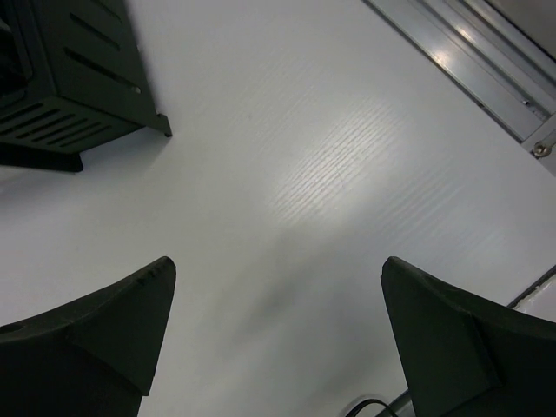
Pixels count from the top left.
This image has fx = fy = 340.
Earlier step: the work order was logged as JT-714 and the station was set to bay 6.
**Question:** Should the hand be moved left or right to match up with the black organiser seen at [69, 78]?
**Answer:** left

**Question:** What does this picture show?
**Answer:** It shows a mostly bare white surface seen between two dark gripper fingers, with a dark slotted container at the upper left and a metal rail at the upper right.

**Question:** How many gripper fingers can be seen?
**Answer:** Two gripper fingers can be seen.

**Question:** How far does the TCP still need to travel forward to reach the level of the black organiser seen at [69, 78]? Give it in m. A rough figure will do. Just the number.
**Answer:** 0.11

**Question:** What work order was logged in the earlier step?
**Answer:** The work order was logged as JT-714.

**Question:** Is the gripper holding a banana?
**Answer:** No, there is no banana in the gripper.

